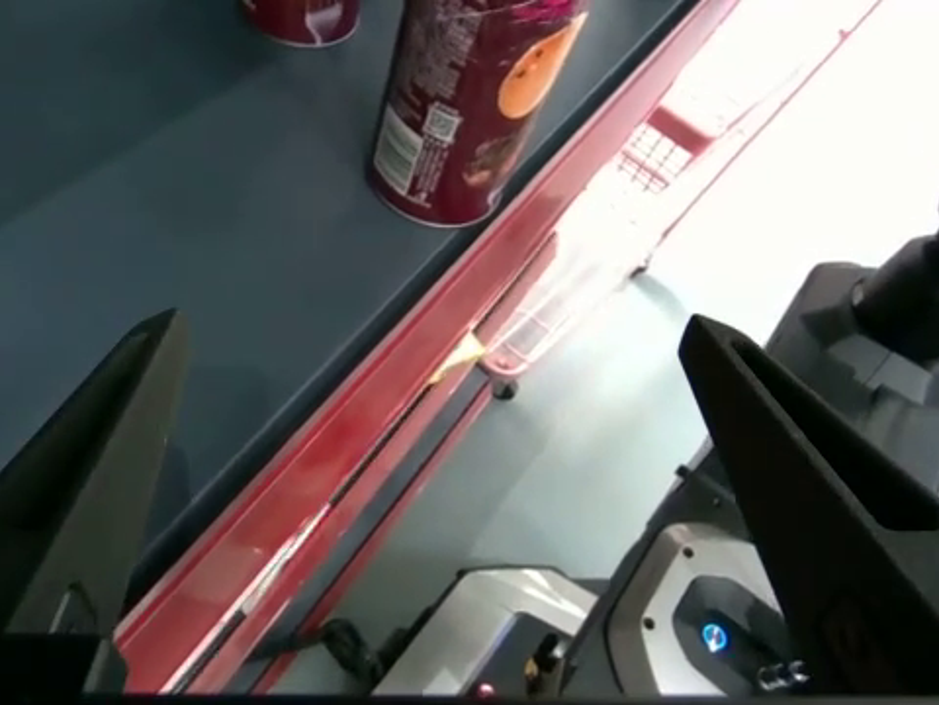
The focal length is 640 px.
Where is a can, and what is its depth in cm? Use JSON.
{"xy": [480, 47], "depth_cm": 23.0}
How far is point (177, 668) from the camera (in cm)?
22.0
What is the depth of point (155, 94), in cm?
30.8
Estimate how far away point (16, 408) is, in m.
0.222
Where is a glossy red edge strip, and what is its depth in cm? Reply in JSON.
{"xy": [167, 629], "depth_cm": 20.5}
